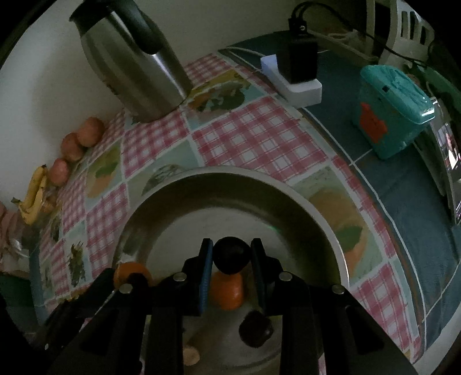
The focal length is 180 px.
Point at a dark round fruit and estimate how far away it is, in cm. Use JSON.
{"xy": [231, 251], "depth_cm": 11.4}
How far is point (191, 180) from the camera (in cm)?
16.6
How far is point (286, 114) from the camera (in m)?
0.197
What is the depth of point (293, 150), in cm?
17.9
